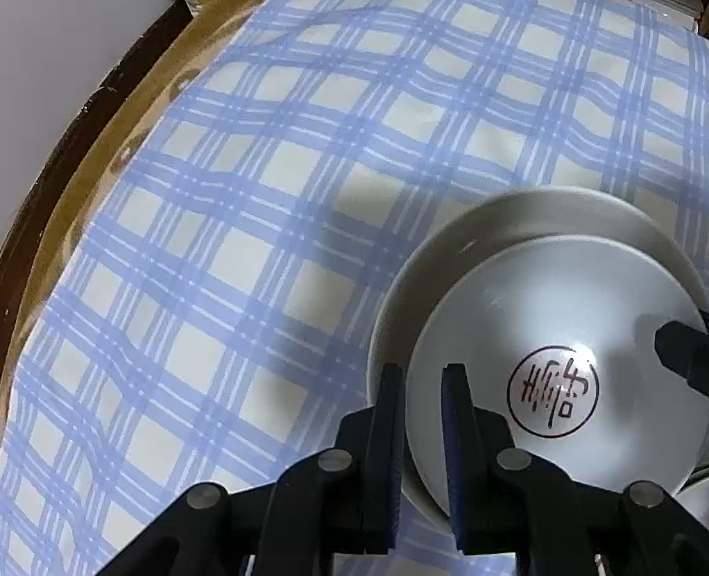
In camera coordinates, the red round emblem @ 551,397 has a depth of 14.2 cm.
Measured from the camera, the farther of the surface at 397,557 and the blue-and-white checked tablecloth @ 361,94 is the blue-and-white checked tablecloth @ 361,94.
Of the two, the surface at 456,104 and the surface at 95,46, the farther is the surface at 95,46.
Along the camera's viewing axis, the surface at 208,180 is 24.8 cm out.
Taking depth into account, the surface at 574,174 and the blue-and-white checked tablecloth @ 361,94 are 13.3 cm apart.
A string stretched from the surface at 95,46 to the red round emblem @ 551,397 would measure 110.5 cm.
